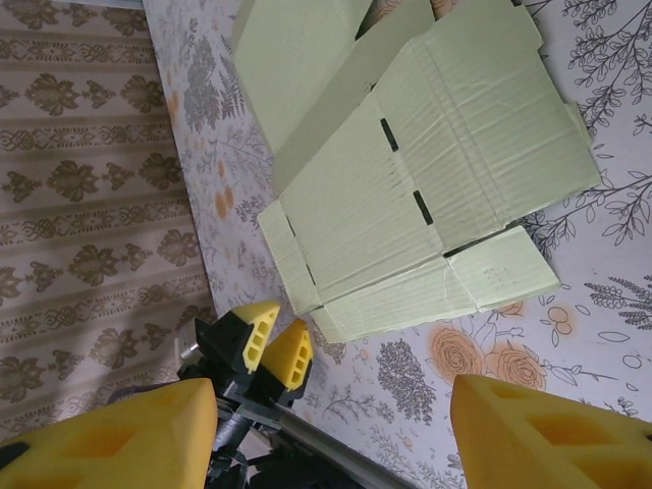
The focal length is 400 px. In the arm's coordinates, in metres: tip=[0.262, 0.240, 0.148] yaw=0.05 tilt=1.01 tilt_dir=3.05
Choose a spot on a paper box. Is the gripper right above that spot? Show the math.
Paper box: pixel (385, 236)
Spot straight below the gripper: (607, 271)
Gap right in the picture ≈ -0.117 m
Gap up in the picture ≈ -0.011 m (as if seen from straight overhead; perspective puts the point's pixel above the landing spot)
Picture right, in the arm's axes = (cos(yaw), sin(yaw)) = (cos(0.05), sin(0.05)) = (0.999, 0.050)
Picture up, in the arm's axes = (-sin(yaw), cos(yaw)) = (-0.050, 0.999)
Move = gap right × picture right + gap up × picture up = -0.117 × (0.999, 0.050) + (-0.011) × (-0.050, 0.999) = (-0.116, -0.017) m
Goal = tip + move = (0.262, 0.240) + (-0.116, -0.017) = (0.146, 0.223) m
Length of the move = √((-0.116)² + (-0.017)²) = 0.117 m
Lined up (within 0.02 m)? 0.117 ≥ 0.02, so no
